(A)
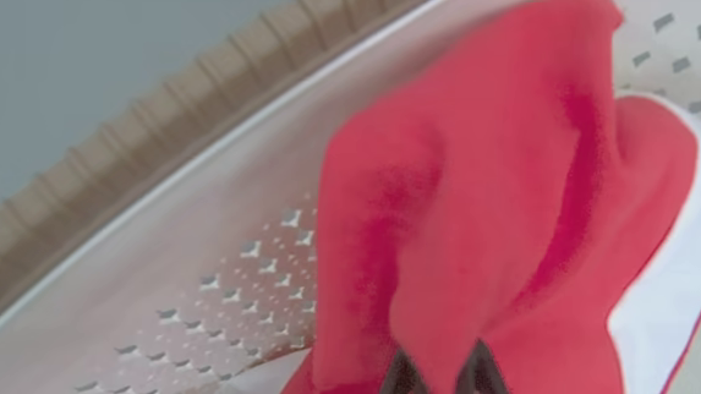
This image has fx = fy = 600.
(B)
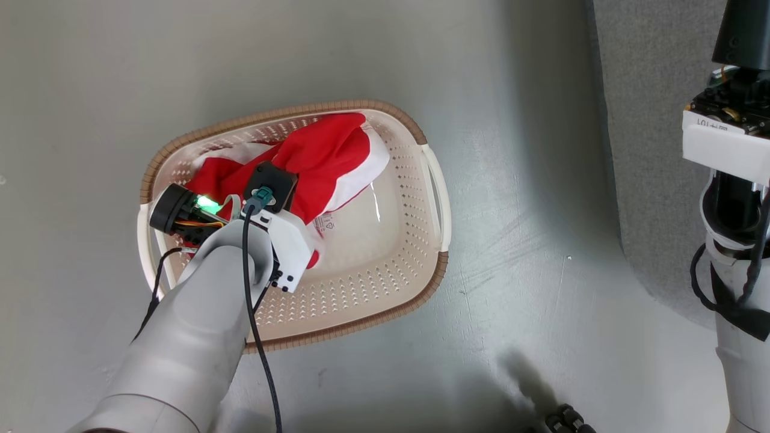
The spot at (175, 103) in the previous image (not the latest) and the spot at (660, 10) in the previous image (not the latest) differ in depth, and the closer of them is the spot at (175, 103) in the previous image (not the latest).
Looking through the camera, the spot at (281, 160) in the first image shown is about 15.4 centimetres away.
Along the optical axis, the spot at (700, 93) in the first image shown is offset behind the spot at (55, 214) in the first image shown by 3.6 centimetres.
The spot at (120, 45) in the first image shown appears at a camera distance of 33.4 centimetres.
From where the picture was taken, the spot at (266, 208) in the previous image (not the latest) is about 16.2 centimetres away.
